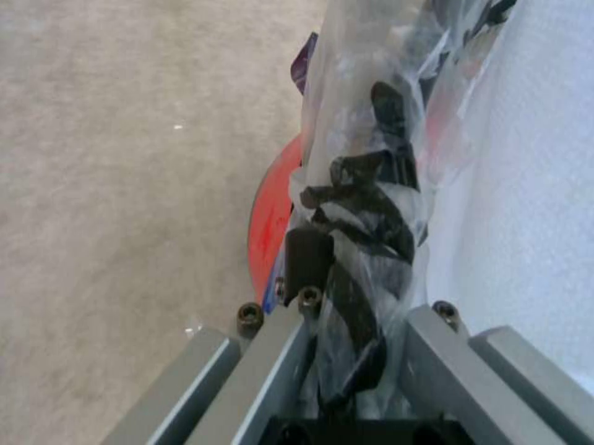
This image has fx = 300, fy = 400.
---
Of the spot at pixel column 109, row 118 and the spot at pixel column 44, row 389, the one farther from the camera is the spot at pixel column 109, row 118.
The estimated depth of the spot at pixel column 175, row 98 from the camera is 39.4 cm.
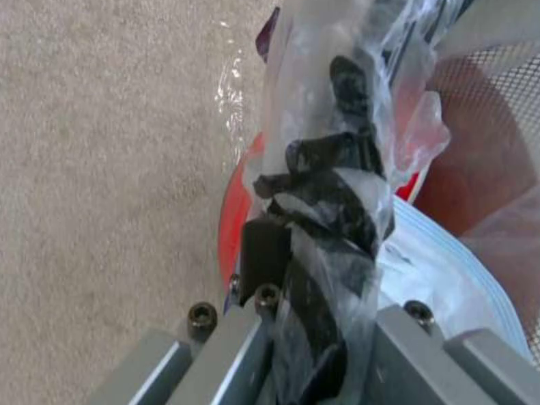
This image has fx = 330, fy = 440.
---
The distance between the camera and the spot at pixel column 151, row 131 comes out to 38.5 cm.
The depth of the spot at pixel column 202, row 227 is 39.5 cm.
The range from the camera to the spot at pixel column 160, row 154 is 38.5 cm.
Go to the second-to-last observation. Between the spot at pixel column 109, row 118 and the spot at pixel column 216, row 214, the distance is 15.2 cm.
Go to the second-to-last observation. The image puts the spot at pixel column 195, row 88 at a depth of 40.8 cm.
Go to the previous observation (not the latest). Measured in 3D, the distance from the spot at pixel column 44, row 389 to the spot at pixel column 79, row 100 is 24.0 cm.
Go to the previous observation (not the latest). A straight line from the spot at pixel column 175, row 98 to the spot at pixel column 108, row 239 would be 15.6 cm long.
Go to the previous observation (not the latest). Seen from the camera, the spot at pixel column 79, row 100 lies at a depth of 35.3 cm.
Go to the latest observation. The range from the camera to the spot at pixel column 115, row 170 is 36.2 cm.
